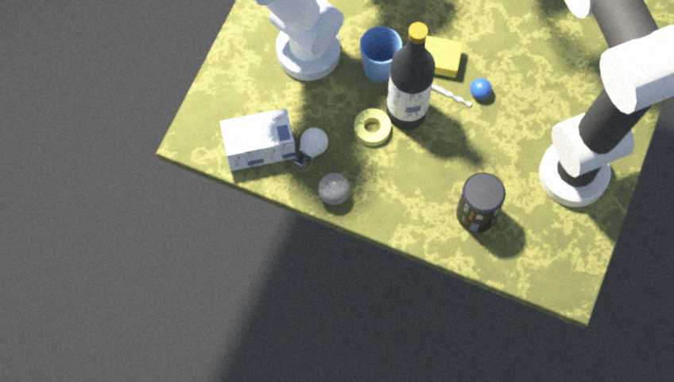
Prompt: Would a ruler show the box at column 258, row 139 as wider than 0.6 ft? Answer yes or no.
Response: no

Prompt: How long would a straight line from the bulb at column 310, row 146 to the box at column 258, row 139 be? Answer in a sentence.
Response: Measured point to point, the bulb at column 310, row 146 and the box at column 258, row 139 are 0.3 ft apart.

